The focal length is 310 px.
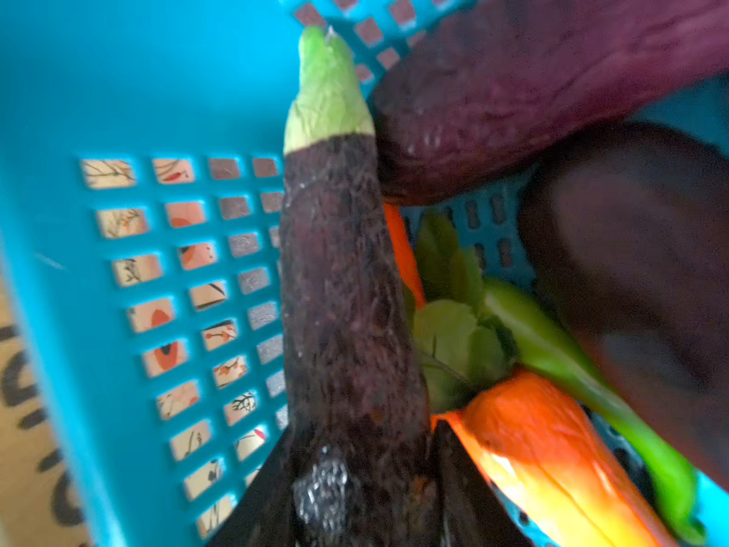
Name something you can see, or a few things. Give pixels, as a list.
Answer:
- slim dark aubergine (343, 284)

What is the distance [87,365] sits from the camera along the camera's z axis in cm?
6.4

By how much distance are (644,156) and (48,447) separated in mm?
173

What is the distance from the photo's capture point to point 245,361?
9.1 cm

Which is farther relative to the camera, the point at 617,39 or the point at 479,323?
the point at 479,323

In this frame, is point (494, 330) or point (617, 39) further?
point (494, 330)

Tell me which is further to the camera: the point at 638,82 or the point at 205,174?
the point at 205,174

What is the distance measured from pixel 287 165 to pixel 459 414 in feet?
0.301

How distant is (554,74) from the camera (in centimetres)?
6.6

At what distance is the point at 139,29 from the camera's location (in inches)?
2.61

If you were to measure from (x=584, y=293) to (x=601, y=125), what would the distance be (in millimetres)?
37

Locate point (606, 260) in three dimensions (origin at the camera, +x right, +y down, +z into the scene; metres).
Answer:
(0.052, -0.003, 0.066)

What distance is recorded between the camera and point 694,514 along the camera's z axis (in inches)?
3.94

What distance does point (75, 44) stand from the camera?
62 mm

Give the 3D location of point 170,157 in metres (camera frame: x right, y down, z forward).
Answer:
(-0.050, -0.028, 0.078)

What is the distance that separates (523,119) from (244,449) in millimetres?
111

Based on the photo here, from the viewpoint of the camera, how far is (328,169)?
0.066 meters

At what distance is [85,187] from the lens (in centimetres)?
6.6
